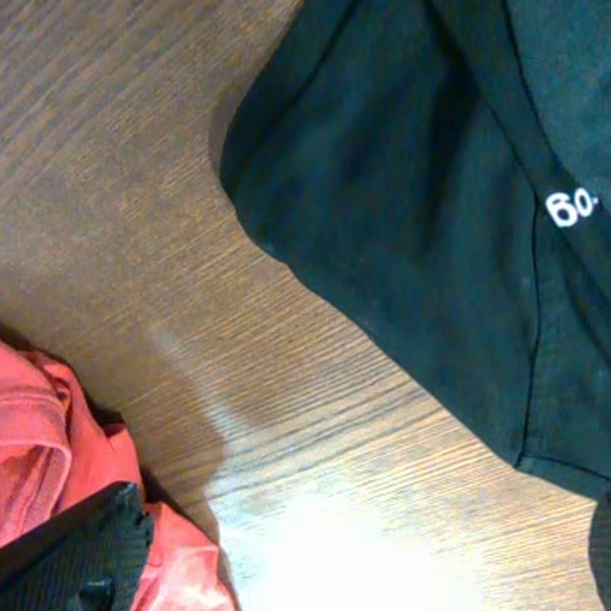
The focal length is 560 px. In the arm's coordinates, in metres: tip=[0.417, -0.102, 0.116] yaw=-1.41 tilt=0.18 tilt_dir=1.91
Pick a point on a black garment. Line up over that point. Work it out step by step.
Black garment: pixel (448, 119)
Spot straight below the gripper: (425, 272)
Gap right in the picture ≈ 0.004 m
Gap up in the picture ≈ 0.050 m
Picture right, in the arm's axes = (cos(yaw), sin(yaw)) = (cos(-1.41), sin(-1.41)) = (0.160, -0.987)
Picture up, in the arm's axes = (-sin(yaw), cos(yaw)) = (0.987, 0.160)
Move = gap right × picture right + gap up × picture up = 0.004 × (0.160, -0.987) + 0.050 × (0.987, 0.160) = (0.050, 0.004) m
Goal = tip + move = (0.417, -0.102) + (0.050, 0.004) = (0.467, -0.098) m
Distance to move = √(0.050² + 0.004²) = 0.050 m
Lined up before moving (within 0.02 m)? 0.050 ≥ 0.02, so no
